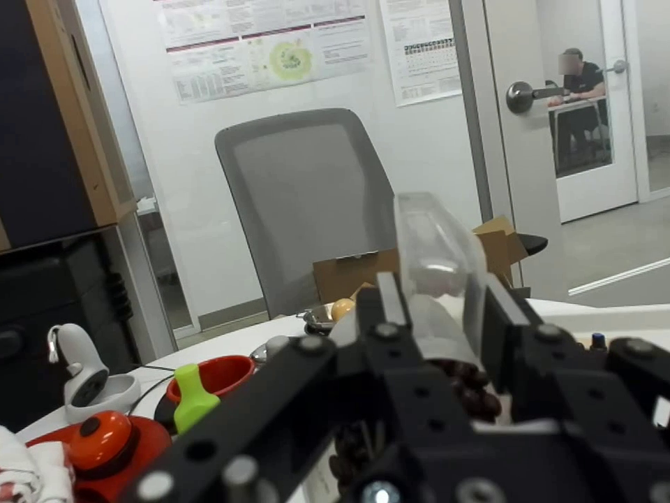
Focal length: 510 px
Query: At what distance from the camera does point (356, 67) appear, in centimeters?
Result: 226.4 centimeters
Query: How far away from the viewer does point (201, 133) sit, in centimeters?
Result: 212.1 centimeters
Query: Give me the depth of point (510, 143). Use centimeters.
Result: 161.1 centimeters
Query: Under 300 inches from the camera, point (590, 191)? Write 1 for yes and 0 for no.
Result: 1
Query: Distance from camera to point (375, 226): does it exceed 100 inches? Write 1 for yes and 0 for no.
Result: 0
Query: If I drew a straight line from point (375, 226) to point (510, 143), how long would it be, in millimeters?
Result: 630 millimeters
